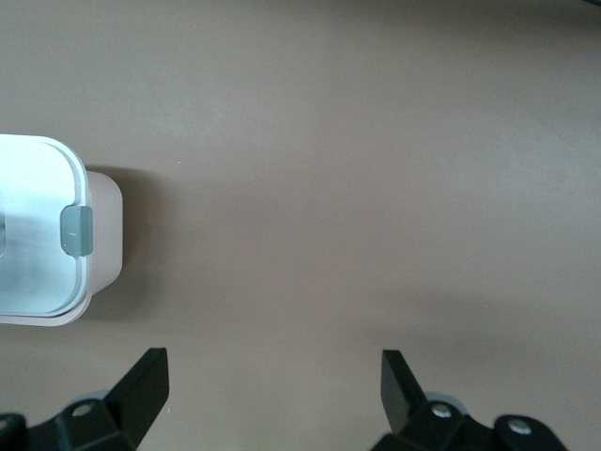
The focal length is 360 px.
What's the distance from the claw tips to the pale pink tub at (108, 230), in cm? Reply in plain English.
I'd put it at 44.5cm.

